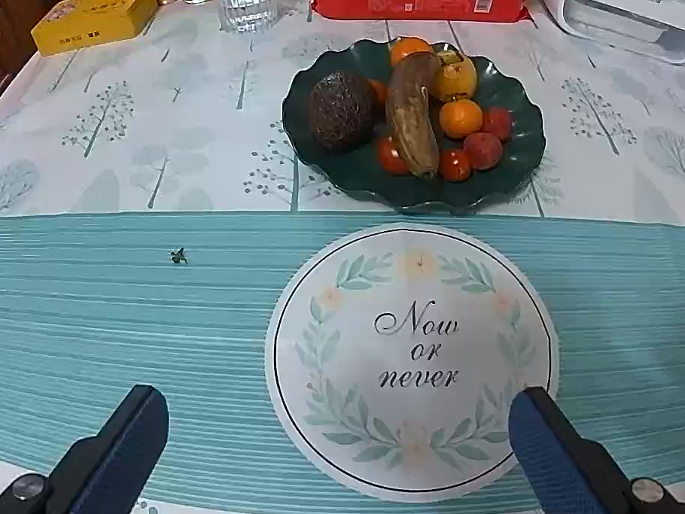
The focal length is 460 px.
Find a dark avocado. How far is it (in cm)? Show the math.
Pixel: (342, 111)
Opposite edges: (309, 112), (376, 112)
Span in pixels = 376 − 309 = 67 px
True span ≈ 5.7 cm
Depth = focal length × true span ÷ span in pixels = 460 × 5.7 ÷ 67 = 39.1 cm
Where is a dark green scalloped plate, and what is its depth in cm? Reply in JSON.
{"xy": [516, 177], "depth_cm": 35.9}
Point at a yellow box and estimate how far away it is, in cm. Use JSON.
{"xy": [93, 16], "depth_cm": 52.0}
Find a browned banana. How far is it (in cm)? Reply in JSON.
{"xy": [412, 111], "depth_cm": 33.8}
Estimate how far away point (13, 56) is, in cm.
128.6
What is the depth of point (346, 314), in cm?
32.4
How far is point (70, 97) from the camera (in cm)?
48.6
